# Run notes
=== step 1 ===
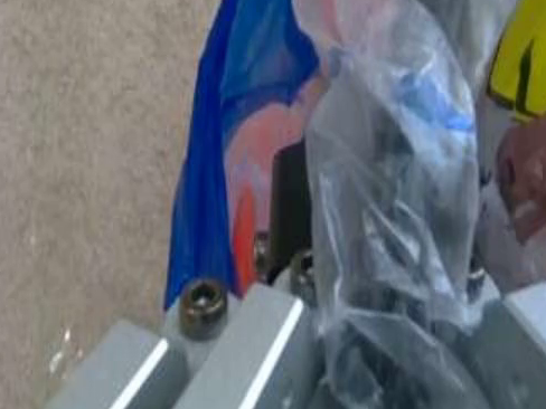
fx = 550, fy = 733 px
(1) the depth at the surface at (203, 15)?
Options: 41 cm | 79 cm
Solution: 41 cm
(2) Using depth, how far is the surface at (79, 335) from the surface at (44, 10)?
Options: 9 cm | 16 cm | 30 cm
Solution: 16 cm
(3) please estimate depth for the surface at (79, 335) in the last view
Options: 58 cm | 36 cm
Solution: 36 cm
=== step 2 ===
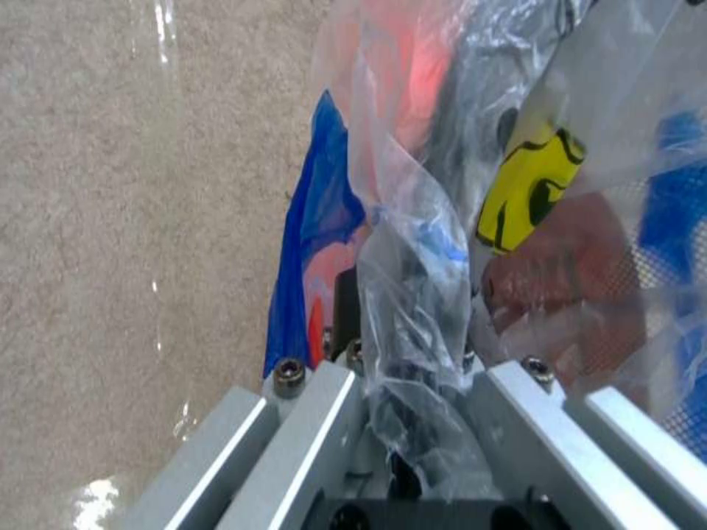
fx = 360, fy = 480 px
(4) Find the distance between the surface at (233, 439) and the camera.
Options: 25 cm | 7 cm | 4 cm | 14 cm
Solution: 7 cm
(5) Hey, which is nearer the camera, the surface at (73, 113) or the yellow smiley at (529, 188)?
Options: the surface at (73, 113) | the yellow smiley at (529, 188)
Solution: the yellow smiley at (529, 188)
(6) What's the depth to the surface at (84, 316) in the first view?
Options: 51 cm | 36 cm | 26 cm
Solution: 36 cm
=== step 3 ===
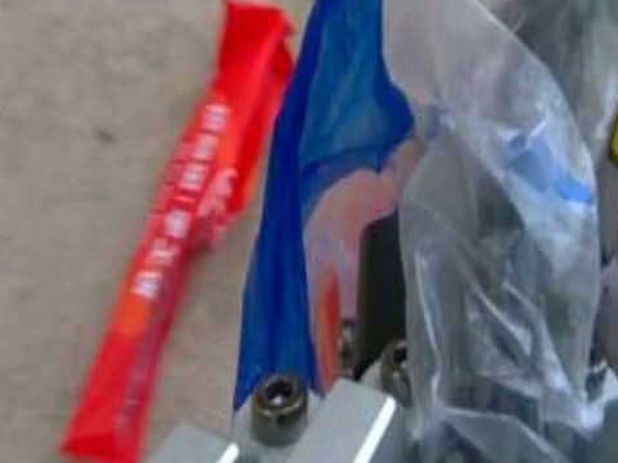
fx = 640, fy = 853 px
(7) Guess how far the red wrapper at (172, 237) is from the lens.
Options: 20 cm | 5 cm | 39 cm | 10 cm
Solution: 39 cm
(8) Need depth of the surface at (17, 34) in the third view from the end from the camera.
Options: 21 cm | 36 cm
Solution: 36 cm
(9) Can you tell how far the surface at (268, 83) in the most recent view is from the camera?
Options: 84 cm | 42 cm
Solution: 42 cm
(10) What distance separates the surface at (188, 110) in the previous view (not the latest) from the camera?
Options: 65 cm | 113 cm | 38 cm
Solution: 38 cm
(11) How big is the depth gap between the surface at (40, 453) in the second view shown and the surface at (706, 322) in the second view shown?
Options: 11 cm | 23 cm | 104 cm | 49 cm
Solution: 11 cm
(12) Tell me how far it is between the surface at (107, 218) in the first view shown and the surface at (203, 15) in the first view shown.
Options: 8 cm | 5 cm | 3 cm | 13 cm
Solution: 13 cm
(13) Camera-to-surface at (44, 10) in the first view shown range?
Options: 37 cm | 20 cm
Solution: 37 cm
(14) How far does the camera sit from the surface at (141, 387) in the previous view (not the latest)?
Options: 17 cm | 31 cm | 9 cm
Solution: 31 cm
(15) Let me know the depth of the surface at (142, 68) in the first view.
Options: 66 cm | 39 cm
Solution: 39 cm
